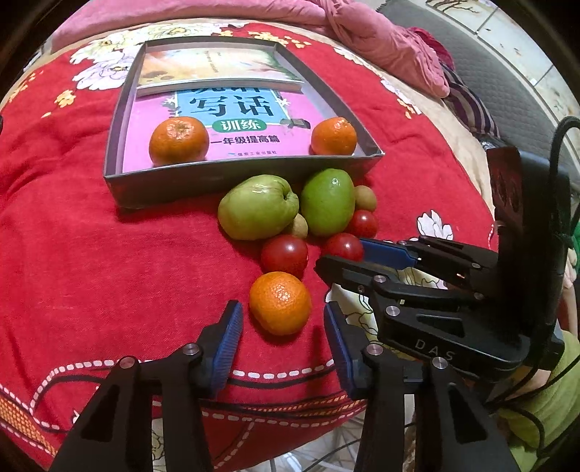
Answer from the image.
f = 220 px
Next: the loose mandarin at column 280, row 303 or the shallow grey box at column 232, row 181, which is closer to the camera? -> loose mandarin
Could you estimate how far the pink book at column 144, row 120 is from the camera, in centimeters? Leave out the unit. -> 14.9
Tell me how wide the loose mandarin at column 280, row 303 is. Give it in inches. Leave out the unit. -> 1.4
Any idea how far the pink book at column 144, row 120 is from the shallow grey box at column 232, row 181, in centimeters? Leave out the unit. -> 11.7
